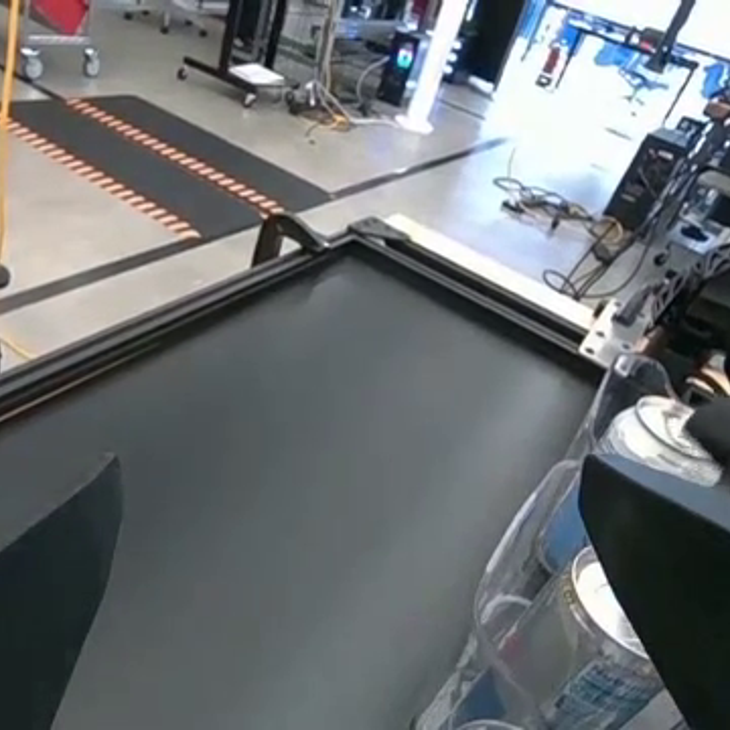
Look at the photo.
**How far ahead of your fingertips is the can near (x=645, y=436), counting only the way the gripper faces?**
About 25.3 centimeters

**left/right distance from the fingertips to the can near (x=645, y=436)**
Right by 19.4 centimeters

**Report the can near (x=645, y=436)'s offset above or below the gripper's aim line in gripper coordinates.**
Down by 11.2 centimeters

